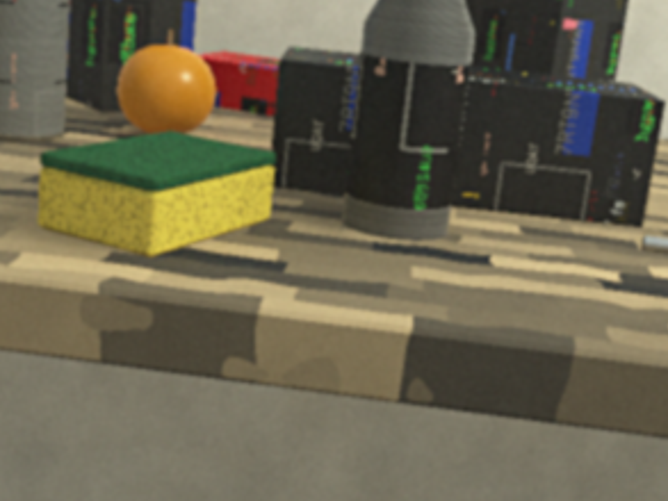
By my estimate, the bottle near column 411, row 96 is 20.0 inches from the camera.
By my estimate, the spot at pixel column 511, row 85 is 23.1 inches from the camera.
By my estimate, the spot at pixel column 557, row 242 is 21.8 inches from the camera.
By my estimate, the spot at pixel column 222, row 165 is 19.2 inches from the camera.
By my estimate, the spot at pixel column 283, row 115 is 23.4 inches from the camera.
By my estimate, the spot at pixel column 158, row 115 is 27.2 inches from the camera.
